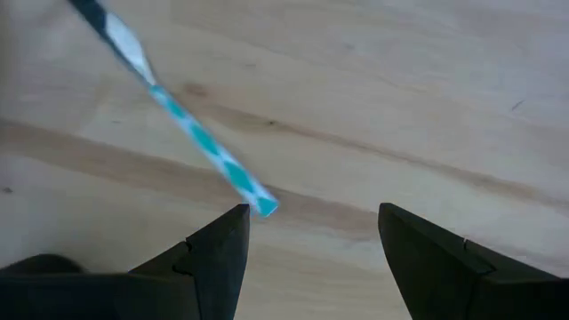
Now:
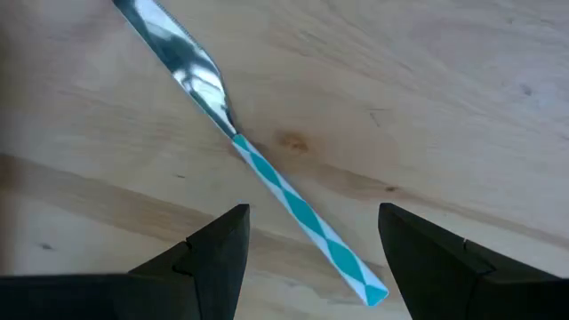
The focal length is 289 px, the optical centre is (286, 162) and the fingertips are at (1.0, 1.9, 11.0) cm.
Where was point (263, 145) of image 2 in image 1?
[175, 93]
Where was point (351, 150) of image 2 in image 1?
[238, 94]
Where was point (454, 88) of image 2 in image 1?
[302, 47]
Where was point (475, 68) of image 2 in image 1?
[314, 34]
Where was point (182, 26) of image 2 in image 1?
[115, 14]
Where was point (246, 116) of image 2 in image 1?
[162, 72]
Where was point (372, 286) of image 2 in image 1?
[264, 198]
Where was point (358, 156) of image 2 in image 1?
[244, 98]
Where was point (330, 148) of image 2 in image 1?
[223, 94]
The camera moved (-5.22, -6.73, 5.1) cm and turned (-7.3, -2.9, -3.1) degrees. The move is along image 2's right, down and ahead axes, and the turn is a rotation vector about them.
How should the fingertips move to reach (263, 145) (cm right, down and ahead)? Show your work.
Same point in image 1: (175, 93)
Lens distortion: small
Corrected for the turn = (175, 93) rotated by (7.3, 2.9, 3.1) degrees = (192, 49)
Parallax in y = 49 − 145 = -96 px
Pixels from centre = 49 − 162 = -113 px
Depth = (focal length × move down − pixels from centre × move ahead) / parallax = (289 × (-6.73) − (-113) × 5.1) / (-96) = (-1944.97 − (-576.3)) / (-96) = -1368.67 / (-96) = 14.3 cm
Right of the camera = (x − centre x) × depth / focal length = (263 − 286) × 14.3 / 289 = -1.1 cm
Down from the camera = (y − centre y) × depth / focal length = (145 − 162) × 14.3 / 289 = -0.8 cm
Offset = (right, down, depth) − fingertips = (-1.1, -0.8, 14.3) − (1.0, 1.9, 11.0) = (-2.1, -2.7, 3.3) cm
Between the fingers? no
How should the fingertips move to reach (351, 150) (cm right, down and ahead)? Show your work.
Same point in image 1: (238, 94)
Lens distortion: small
Corrected for the turn = (238, 94) rotated by (7.3, 2.9, 3.1) degrees = (256, 52)
Parallax in y = 52 − 150 = -98 px
Pixels from centre = 52 − 162 = -110 px
Depth = (focal length × move down − pixels from centre × move ahead) / parallax = (289 × (-6.73) − (-110) × 5.1) / (-98) = (-1944.97 − (-561)) / (-98) = -1383.97 / (-98) = 14.1 cm
Right of the camera = (x − centre x) × depth / focal length = (351 − 286) × 14.1 / 289 = 3.2 cm
Down from the camera = (y − centre y) × depth / focal length = (150 − 162) × 14.1 / 289 = -0.6 cm
Offset = (right, down, depth) − fingertips = (3.2, -0.6, 14.1) − (1.0, 1.9, 11.0) = (2.2, -2.5, 3.1) cm
Between the fingers? no
